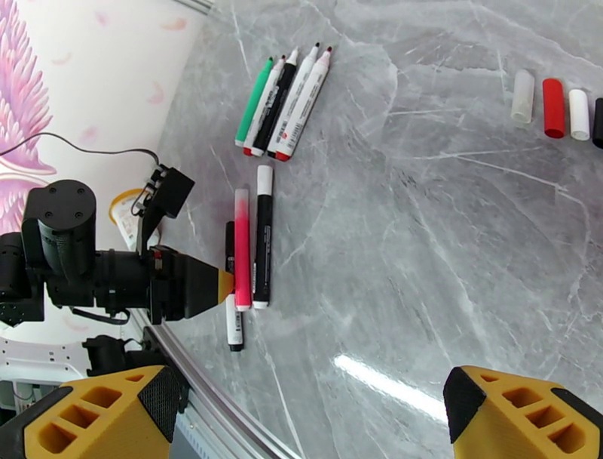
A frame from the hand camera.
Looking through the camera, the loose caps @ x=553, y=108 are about 141 millimetres away.
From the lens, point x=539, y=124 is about 159 millimetres away.
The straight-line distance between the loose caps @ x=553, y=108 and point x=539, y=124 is 19 millimetres.
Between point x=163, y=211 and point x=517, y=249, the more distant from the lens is point x=163, y=211.
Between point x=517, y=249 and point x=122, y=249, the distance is 775 millimetres.
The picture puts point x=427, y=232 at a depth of 213 millimetres.
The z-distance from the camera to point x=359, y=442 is 220 millimetres.
